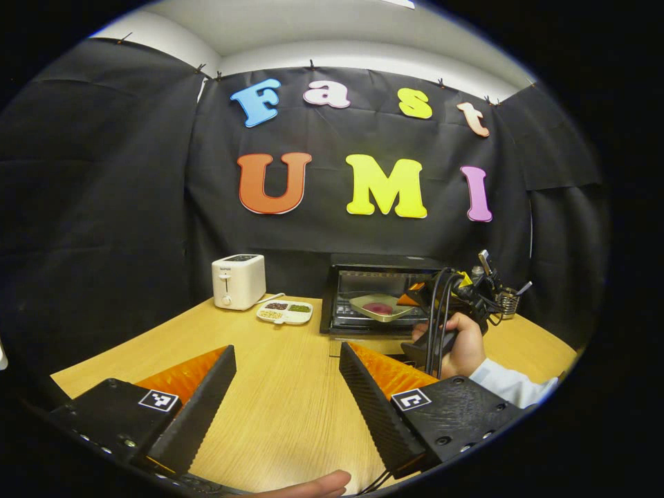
I'd like to know the distance between the pale wooden desk at x=278, y=387 and the surface at x=133, y=136.
A. 1296 mm
B. 1857 mm
C. 905 mm
D. 632 mm
C.

Need depth of the surface at x=133, y=136 from the camera.
A. 412 mm
B. 266 mm
A.

Between the surface at x=277, y=392 and the surface at x=162, y=267, what's the distance?
A. 427 mm
B. 673 mm
C. 271 mm
B.

How far is it from the surface at x=262, y=199 over to the surface at x=416, y=172?
A. 1045 mm
B. 639 mm
B.

What's the camera's distance to the surface at x=449, y=234?
A. 828 mm
B. 1183 mm
C. 580 mm
A.

From where the camera stands, is the pale wooden desk at x=278, y=387 or the surface at x=416, y=172 closer?
A. the pale wooden desk at x=278, y=387
B. the surface at x=416, y=172
A.

